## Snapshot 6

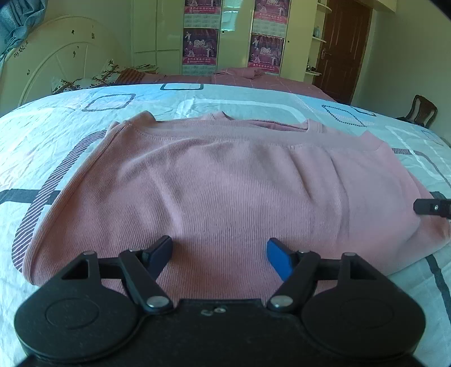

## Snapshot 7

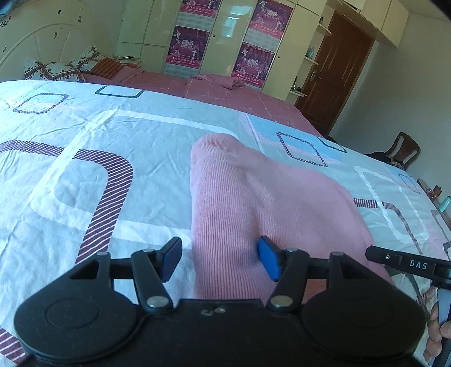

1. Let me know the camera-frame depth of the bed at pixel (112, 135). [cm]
26.9 cm
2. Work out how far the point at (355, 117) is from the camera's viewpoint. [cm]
266.4 cm
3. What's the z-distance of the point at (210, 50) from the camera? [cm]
191.8 cm
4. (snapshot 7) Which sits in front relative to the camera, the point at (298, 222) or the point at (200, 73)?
The point at (298, 222)
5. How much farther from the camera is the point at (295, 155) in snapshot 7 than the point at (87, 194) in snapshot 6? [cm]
22.6 cm
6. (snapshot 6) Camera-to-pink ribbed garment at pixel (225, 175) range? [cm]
20.7 cm
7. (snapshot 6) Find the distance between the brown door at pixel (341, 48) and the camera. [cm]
223.7 cm
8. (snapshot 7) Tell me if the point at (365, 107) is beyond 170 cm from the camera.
Yes
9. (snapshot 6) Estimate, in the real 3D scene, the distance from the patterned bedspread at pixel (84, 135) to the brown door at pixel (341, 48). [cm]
352.3 cm
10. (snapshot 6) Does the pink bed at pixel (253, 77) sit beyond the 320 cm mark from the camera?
No
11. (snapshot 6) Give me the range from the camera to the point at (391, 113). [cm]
204.0 cm
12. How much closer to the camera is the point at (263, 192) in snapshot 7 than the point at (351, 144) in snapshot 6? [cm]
11.0 cm
